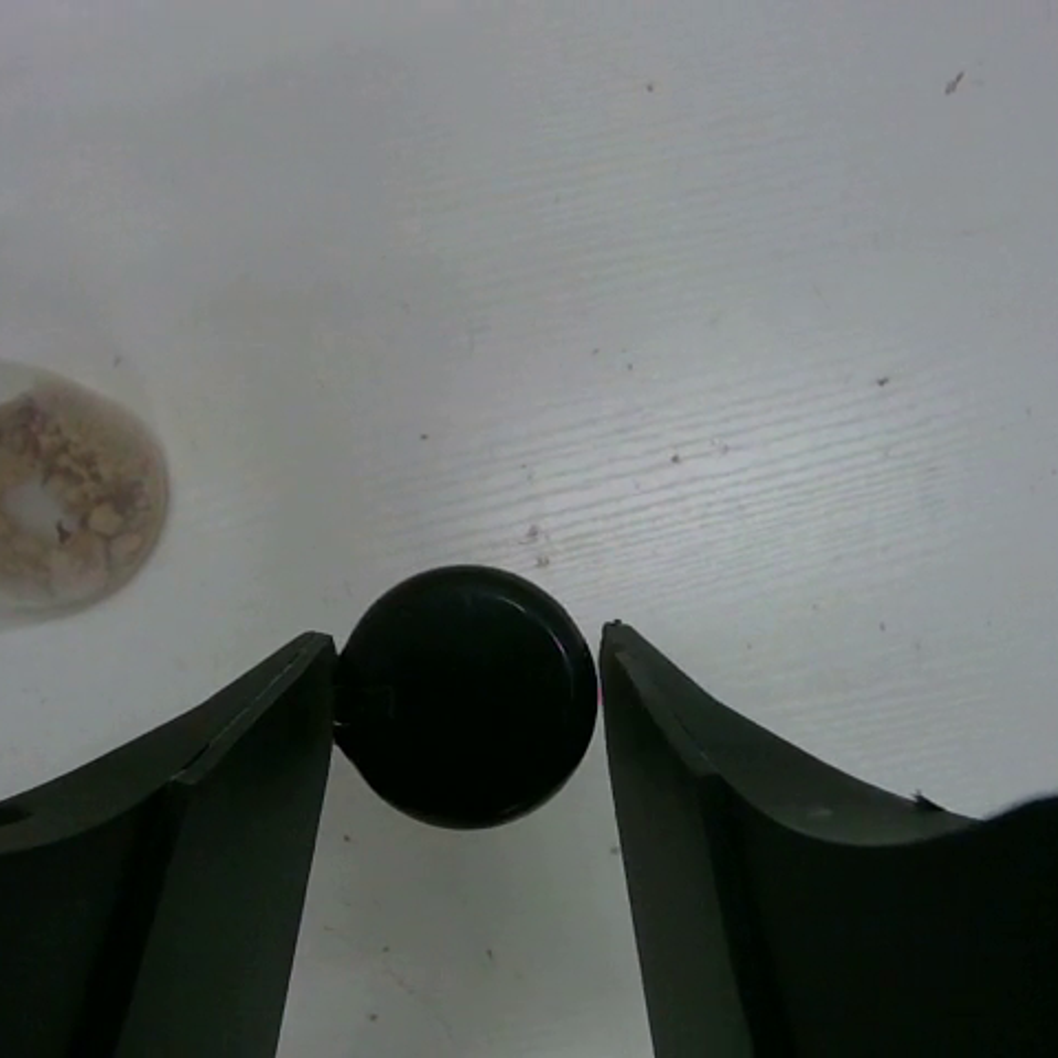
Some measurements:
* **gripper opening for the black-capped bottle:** 0.040 metres.
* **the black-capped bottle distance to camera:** 0.132 metres.
